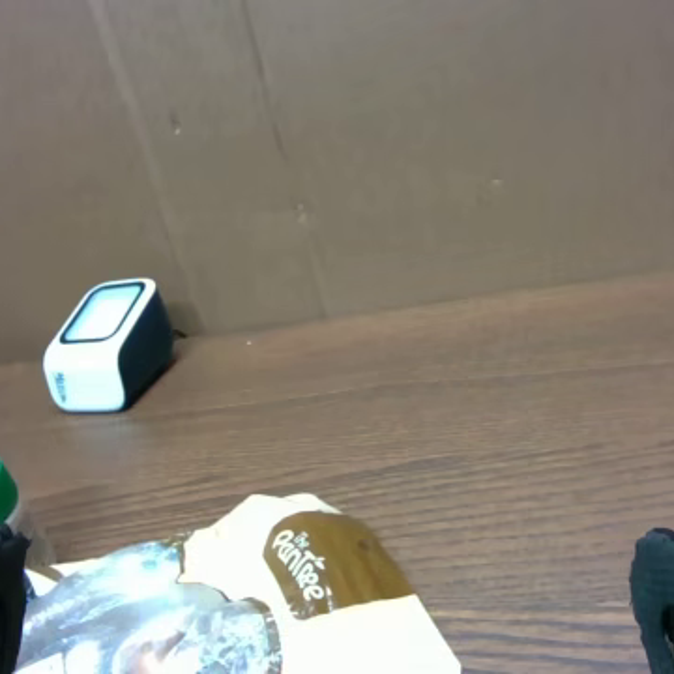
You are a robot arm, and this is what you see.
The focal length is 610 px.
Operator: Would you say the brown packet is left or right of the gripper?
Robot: left
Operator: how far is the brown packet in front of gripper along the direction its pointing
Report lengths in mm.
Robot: 163
